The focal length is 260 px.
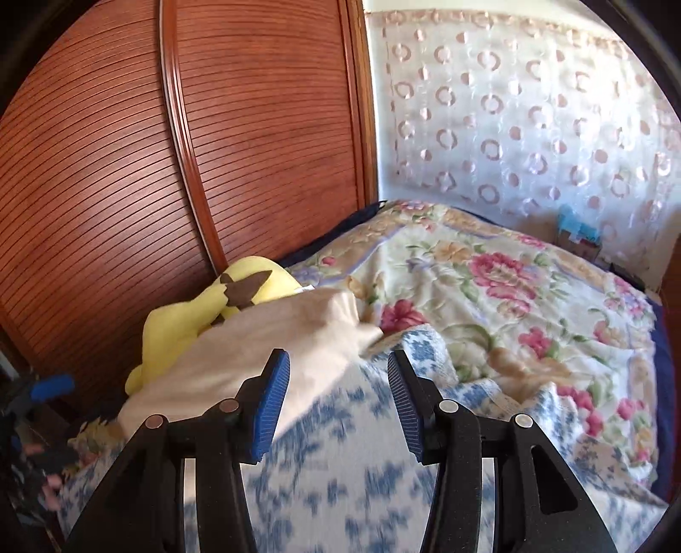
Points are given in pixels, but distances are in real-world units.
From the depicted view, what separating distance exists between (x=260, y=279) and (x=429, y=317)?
1.295 ft

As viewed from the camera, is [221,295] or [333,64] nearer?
[221,295]

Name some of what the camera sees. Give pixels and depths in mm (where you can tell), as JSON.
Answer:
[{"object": "garment", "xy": [256, 362]}, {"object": "pink-flowered quilt", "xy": [511, 298], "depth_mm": 636}, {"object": "plush toy", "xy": [204, 315], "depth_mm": 400}]

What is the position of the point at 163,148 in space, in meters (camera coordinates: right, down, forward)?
(-0.409, -0.341, 0.461)

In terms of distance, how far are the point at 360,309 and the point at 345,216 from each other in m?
0.554

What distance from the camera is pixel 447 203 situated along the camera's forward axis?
164.7 cm

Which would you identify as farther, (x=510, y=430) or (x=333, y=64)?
(x=333, y=64)

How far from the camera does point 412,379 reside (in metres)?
0.093

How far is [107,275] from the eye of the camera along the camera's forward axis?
18.19 inches

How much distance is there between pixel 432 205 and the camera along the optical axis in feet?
3.513

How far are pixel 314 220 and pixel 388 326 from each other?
0.518m

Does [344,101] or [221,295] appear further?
[344,101]

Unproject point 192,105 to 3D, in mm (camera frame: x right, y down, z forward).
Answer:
(-343, -446, 447)

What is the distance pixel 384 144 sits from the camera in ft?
5.585

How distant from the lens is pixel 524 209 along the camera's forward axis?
1297mm

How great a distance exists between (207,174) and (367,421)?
0.652 metres

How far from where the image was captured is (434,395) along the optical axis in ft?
0.275

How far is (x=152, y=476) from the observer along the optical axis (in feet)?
0.150
